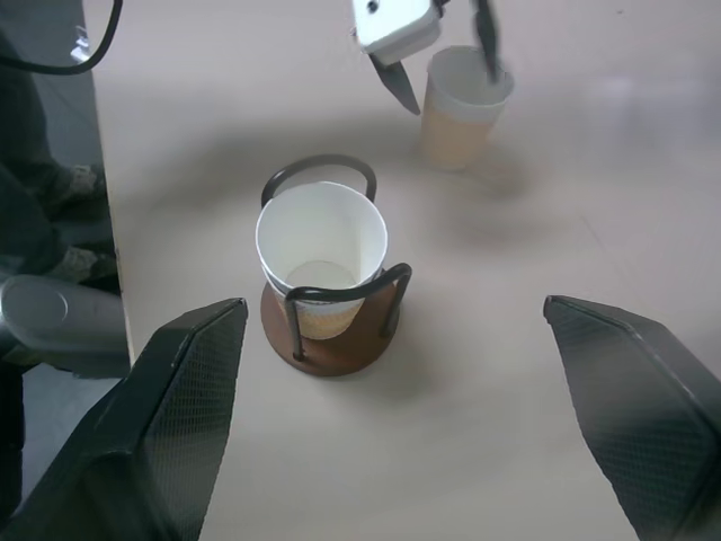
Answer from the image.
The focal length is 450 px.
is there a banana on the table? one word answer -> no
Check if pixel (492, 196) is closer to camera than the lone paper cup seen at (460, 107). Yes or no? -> No.
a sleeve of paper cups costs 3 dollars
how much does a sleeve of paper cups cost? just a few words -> 3 dollars
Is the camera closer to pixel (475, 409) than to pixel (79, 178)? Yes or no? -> Yes.
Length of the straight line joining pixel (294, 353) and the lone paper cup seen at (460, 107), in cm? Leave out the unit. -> 22
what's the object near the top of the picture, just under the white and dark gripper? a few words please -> a paper cup
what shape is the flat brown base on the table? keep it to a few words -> round, like a disc
